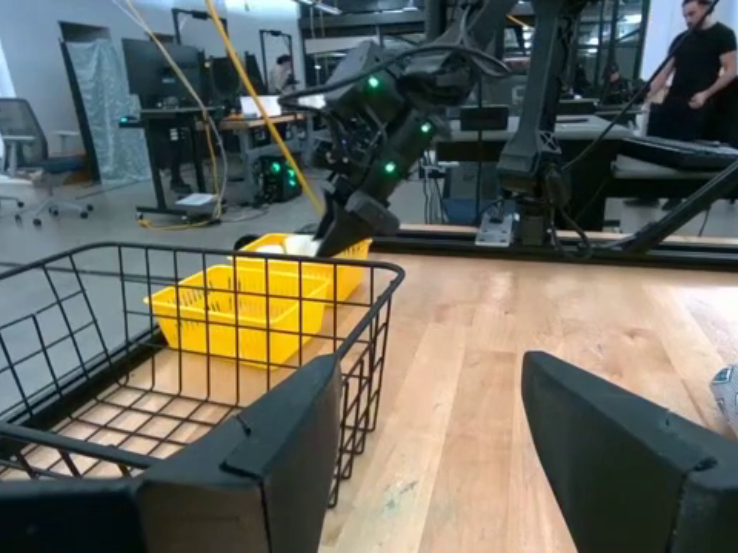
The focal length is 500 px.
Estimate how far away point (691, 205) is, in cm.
68.1
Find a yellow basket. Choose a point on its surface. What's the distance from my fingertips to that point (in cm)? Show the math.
Where the fingertips would meet: at (433, 367), depth ≈ 11.0 cm
Yellow basket: at (295, 314), depth ≈ 48.7 cm
Ahead = object depth − fingertip depth = 48.7 − 11.0 = 37.7 cm
Right of the fingertips ≈ -9.9 cm
Down from the fingertips ≈ 1.4 cm
Distance = √(ahead² + right² + down²) = √(37.7² + (-9.9)² + 1.4²) = 39.0 cm
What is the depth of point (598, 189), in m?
1.119
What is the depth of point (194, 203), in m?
4.330
